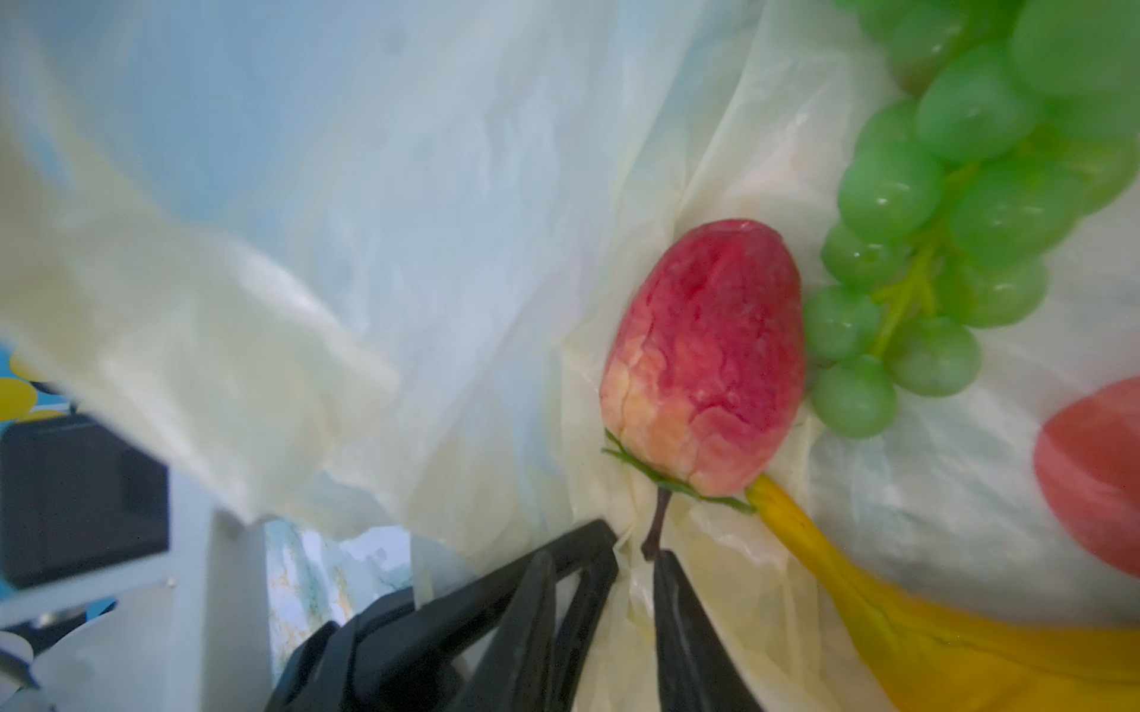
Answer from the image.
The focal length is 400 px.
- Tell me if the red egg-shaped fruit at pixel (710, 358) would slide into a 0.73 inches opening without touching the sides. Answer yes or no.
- No.
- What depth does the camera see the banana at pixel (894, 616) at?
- 9.3 centimetres.
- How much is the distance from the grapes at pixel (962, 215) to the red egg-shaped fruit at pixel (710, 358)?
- 5.3 centimetres.
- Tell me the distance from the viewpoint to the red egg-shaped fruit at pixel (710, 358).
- 8.6 centimetres.
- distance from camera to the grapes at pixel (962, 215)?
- 7.5 centimetres.
